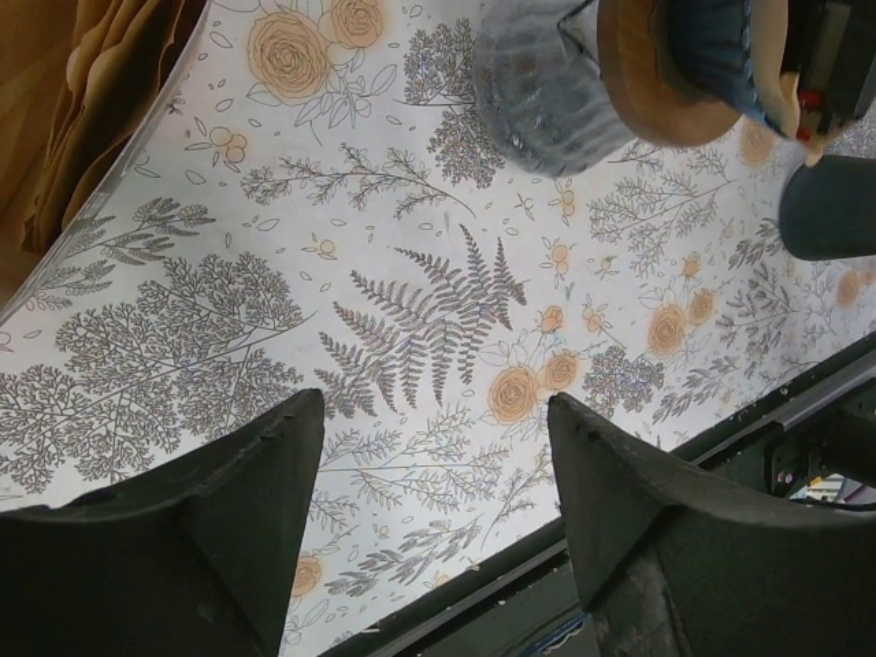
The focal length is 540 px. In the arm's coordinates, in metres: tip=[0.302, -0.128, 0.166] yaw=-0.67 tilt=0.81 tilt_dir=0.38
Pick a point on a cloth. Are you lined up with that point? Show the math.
Cloth: pixel (435, 426)
Going straight down, the gripper lands at: (300, 321)
Error right in the picture ≈ 0.083 m
Error up in the picture ≈ -0.074 m
Picture right, in the arm's axes = (cos(yaw), sin(yaw)) = (cos(-0.67), sin(-0.67)) = (0.784, -0.621)
Picture up, in the arm's axes = (-sin(yaw), cos(yaw)) = (0.621, 0.784)
Move = error right × picture right + error up × picture up = 0.083 × (0.784, -0.621) + (-0.074) × (0.621, 0.784) = (0.019, -0.110) m
Target = tip + move = (0.302, -0.128) + (0.019, -0.110) = (0.321, -0.238) m
Distance to move = √(0.019² + (-0.110)²) = 0.112 m
Lined up (within 0.02 m)? 0.112 ≥ 0.02, so no
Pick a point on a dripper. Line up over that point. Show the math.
Dripper: pixel (671, 82)
Going straight down, the gripper lands at: (300, 321)
Error right in the picture ≈ 0.132 m
Error up in the picture ≈ 0.111 m
Picture right, in the arm's axes = (cos(yaw), sin(yaw)) = (cos(-0.67), sin(-0.67)) = (0.784, -0.621)
Picture up, in the arm's axes = (-sin(yaw), cos(yaw)) = (0.621, 0.784)
Move = error right × picture right + error up × picture up = 0.132 × (0.784, -0.621) + 0.111 × (0.621, 0.784) = (0.172, 0.005) m
Target = tip + move = (0.302, -0.128) + (0.172, 0.005) = (0.474, -0.123) m
Distance to move = √(0.172² + 0.005²) = 0.172 m
Lined up before the move (within 0.02 m)? 0.172 ≥ 0.02, so no
